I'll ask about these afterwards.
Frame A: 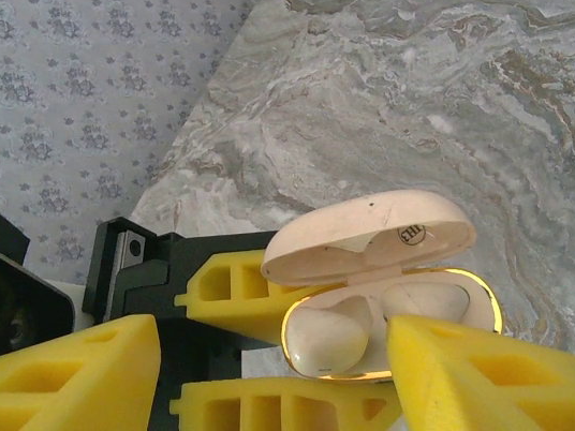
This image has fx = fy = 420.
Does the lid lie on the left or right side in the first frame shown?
right
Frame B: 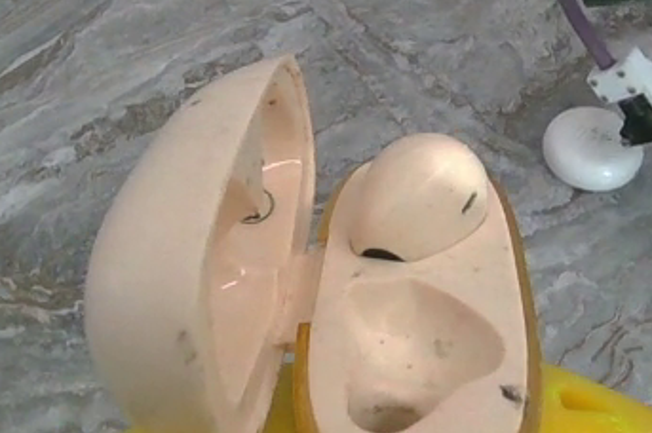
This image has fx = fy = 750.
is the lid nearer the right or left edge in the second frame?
left
